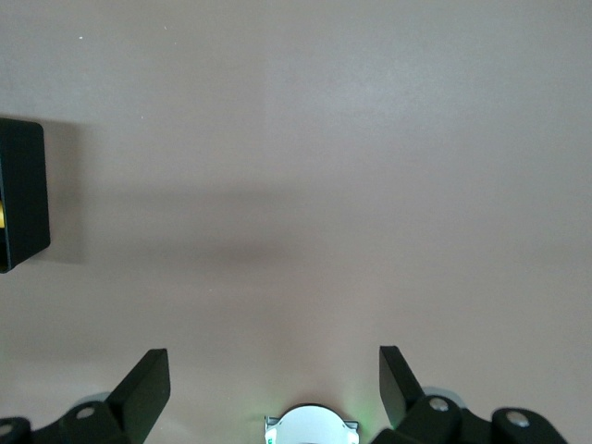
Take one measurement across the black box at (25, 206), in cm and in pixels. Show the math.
True span ≈ 22.0 cm
Opposite edges: (25, 121), (25, 260)
Apparent span = 260 - 121 = 139 px
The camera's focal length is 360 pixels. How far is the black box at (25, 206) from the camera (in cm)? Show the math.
Distance from the camera = focal length * true span / apparent span = 360 * 22.0 / 139 = 57.0 cm
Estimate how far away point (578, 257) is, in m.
0.610
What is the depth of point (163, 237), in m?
0.639
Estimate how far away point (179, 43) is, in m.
0.554
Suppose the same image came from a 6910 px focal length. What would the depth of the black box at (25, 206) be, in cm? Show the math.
Distance from the camera = focal length * true span / apparent span = 6910 * 22.0 / 139 = 1093.7 cm
